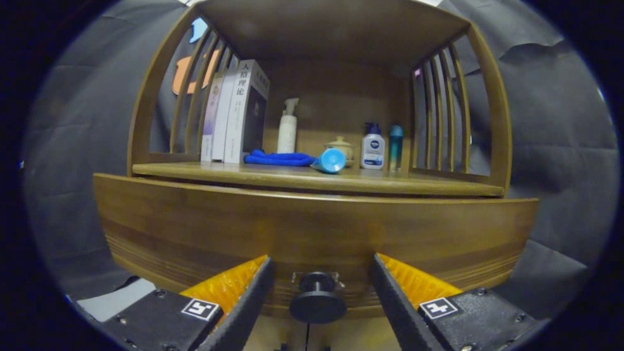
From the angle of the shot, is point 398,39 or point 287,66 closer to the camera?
point 398,39

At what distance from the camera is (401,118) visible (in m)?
0.527

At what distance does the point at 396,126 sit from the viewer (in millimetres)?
504

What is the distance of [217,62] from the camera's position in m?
0.375

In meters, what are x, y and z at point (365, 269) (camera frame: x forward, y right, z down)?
(0.147, 0.043, 0.089)

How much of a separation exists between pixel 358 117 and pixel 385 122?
0.080 meters

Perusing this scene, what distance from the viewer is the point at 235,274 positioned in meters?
0.110

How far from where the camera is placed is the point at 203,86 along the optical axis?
1.218 feet

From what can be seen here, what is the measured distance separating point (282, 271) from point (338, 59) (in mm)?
616

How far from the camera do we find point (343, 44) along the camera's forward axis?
414mm

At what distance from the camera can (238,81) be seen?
37.8 centimetres

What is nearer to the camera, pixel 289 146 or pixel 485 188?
pixel 485 188

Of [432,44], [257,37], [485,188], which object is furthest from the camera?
[257,37]

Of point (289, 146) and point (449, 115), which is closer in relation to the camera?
point (449, 115)

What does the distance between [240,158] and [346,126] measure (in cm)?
30.0

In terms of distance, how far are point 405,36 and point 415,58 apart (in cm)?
11.5

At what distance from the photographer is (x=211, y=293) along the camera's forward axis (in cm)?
8.1

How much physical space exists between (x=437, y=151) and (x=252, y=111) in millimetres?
437

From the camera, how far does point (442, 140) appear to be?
37.0cm

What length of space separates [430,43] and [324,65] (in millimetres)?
324

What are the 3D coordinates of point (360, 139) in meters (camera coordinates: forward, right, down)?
(0.538, 0.131, -0.115)

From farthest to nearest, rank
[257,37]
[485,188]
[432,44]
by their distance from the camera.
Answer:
[257,37] → [432,44] → [485,188]

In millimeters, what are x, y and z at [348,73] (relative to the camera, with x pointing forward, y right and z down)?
(523, 105, -348)
